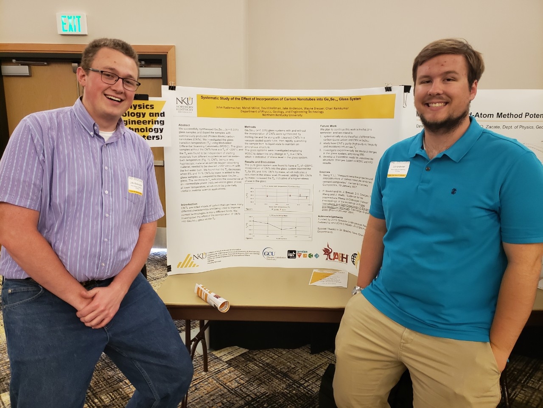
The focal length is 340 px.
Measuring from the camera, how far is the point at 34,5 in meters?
3.09

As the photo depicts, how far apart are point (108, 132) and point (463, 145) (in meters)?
1.28

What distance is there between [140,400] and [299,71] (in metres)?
2.94

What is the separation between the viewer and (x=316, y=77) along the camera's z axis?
130 inches

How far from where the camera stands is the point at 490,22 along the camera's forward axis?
3.06 m

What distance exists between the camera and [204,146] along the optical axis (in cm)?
174

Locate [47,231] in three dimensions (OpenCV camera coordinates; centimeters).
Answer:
(-76, 9, 117)

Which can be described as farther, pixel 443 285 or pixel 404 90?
pixel 404 90

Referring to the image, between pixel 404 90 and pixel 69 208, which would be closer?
pixel 69 208

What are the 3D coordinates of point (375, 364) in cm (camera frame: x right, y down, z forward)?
(38, 59, 126)

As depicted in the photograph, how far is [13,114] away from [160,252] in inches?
81.4

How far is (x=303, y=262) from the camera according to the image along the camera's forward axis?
182 centimetres

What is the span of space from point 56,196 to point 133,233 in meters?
0.31

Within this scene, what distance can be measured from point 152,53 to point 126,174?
2292 mm

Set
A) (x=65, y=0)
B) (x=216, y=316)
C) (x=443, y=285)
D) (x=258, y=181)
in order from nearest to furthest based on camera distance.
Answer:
(x=443, y=285) → (x=216, y=316) → (x=258, y=181) → (x=65, y=0)

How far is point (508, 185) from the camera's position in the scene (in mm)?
1049

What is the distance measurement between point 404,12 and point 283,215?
2.50 meters

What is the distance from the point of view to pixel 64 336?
3.73 ft

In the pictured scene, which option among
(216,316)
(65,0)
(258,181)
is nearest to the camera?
(216,316)

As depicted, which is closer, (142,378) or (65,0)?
(142,378)

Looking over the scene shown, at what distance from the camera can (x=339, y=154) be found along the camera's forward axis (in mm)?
1735

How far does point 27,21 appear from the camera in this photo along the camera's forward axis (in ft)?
10.2

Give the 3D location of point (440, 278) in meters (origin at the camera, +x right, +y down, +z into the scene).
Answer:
(0.56, 0.25, 1.13)
